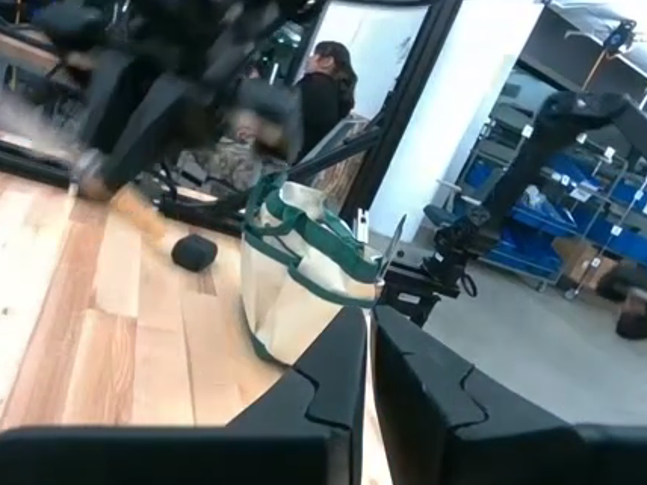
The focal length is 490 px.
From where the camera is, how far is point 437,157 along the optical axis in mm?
3598

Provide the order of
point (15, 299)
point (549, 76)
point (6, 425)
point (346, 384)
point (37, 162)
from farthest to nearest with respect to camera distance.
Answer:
point (549, 76) > point (37, 162) > point (15, 299) > point (6, 425) > point (346, 384)

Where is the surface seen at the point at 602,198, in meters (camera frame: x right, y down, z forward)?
(2.359, -0.371, 4.112)

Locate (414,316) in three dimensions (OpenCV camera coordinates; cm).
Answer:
(16.3, 13.2, 87.4)

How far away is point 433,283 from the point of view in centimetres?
87.6

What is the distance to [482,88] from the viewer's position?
346.5 centimetres

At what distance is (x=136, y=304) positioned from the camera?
46.5 cm

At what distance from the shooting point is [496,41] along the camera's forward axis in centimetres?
338.4

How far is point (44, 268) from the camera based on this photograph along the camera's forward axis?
0.46 meters

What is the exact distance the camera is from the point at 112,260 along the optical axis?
0.52 metres

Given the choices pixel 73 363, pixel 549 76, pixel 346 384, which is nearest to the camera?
pixel 346 384

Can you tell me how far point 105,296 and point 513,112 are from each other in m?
4.03

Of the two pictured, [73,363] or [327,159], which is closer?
[73,363]

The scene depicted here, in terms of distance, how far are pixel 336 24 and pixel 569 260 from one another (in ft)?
9.22

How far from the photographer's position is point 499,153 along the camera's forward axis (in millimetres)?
3796

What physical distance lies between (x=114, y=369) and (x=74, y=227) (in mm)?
251

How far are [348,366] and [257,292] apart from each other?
39.4 centimetres

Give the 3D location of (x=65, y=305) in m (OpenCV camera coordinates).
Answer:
(-0.221, 0.054, 0.418)

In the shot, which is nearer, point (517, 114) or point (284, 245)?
point (284, 245)

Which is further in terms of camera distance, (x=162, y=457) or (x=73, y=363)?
(x=73, y=363)

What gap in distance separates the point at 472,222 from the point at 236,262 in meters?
0.42

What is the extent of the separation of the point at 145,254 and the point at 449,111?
3.28m

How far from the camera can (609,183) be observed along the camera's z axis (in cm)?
408.0
